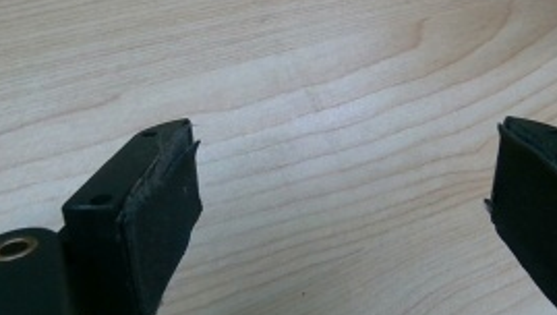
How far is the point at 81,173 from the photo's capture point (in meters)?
0.160

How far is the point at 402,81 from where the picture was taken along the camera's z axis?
7.34 inches

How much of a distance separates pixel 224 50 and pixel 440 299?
0.412ft

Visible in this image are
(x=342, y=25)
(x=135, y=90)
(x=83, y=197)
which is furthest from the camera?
(x=342, y=25)

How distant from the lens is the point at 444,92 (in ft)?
0.610

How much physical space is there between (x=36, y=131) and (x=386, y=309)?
136mm

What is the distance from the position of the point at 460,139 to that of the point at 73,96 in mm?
150

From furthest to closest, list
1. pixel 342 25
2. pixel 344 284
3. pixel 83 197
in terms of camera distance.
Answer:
1. pixel 342 25
2. pixel 344 284
3. pixel 83 197

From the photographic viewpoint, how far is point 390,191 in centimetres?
16.5

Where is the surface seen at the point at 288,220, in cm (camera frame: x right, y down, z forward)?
(0.4, 2.2, 15.8)

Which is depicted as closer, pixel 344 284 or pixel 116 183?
pixel 116 183

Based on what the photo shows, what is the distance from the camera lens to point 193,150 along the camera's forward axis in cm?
10.5

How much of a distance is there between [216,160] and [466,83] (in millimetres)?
112

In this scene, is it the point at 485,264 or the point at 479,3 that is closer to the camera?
the point at 485,264

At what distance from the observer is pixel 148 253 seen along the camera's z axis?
81mm

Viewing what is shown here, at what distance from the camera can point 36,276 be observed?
2.69 inches

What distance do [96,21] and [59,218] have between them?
82 mm

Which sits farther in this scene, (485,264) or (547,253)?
(485,264)

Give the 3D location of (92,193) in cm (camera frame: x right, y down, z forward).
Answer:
(-3.1, 0.6, 7.8)

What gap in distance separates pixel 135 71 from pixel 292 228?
0.086 meters

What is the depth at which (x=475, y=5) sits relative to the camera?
0.684 feet

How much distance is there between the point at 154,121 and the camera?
0.558 feet

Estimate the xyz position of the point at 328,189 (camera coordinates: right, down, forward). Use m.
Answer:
(0.019, 0.012, 0.164)
